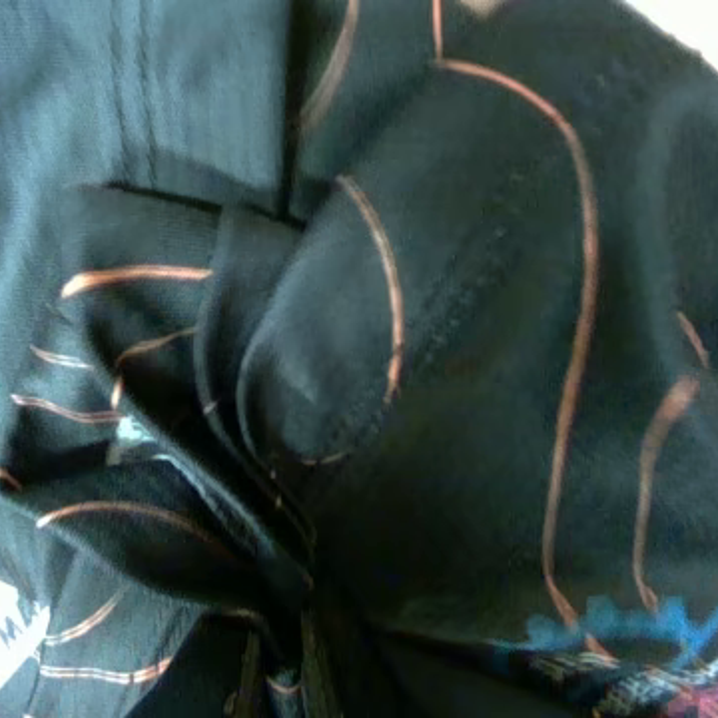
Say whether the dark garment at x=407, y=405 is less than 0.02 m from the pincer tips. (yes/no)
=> no
